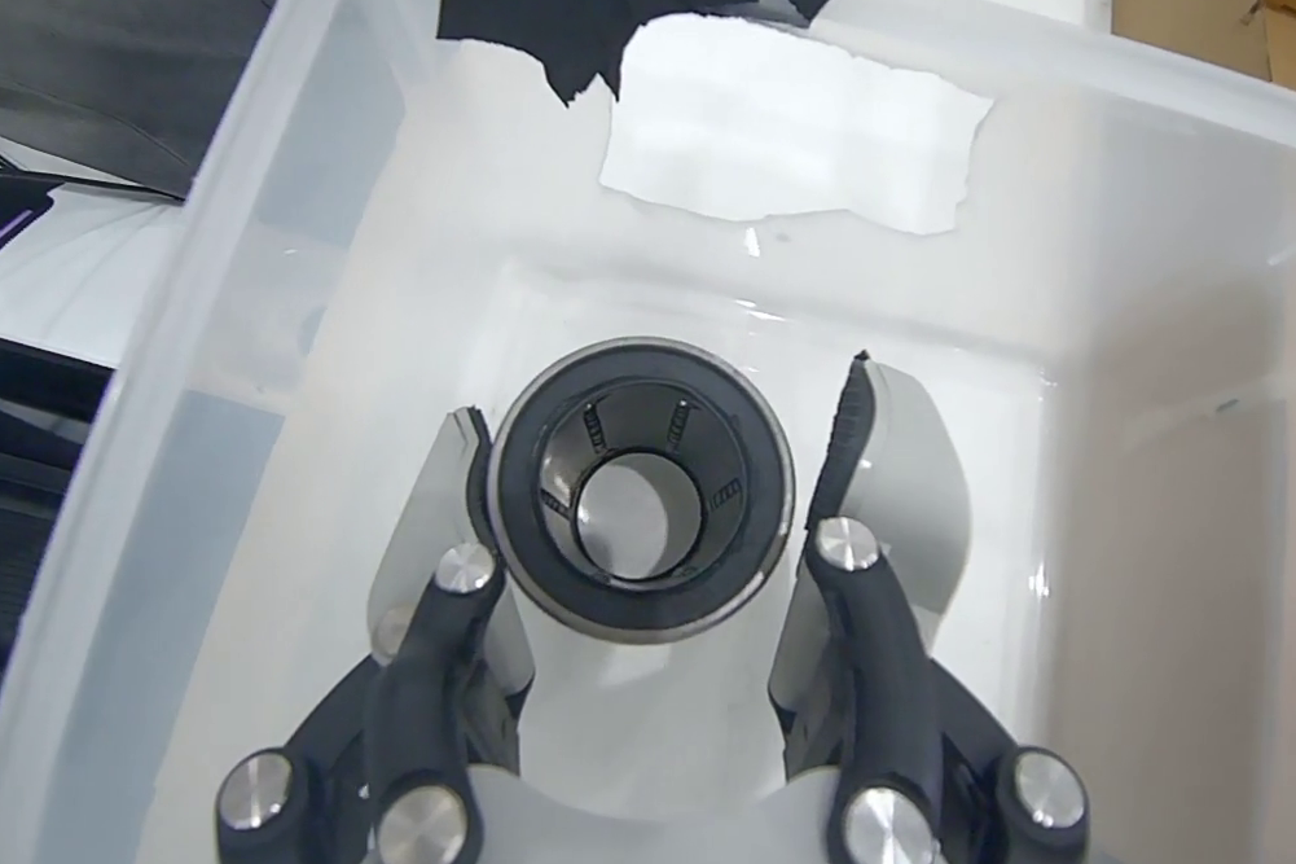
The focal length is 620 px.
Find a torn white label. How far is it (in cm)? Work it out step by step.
Location: (785, 125)
Edges: (623, 94), (966, 175)
Apparent size = √((966 - 623)² + (175 - 94)²) = 352 px
True size ≈ 7.1 cm
Depth = focal length · true size / apparent size = 620 · 7.1 / 352 = 12.5 cm
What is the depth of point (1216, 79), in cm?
9.5
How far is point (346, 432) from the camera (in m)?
0.172
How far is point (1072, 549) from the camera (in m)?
0.170
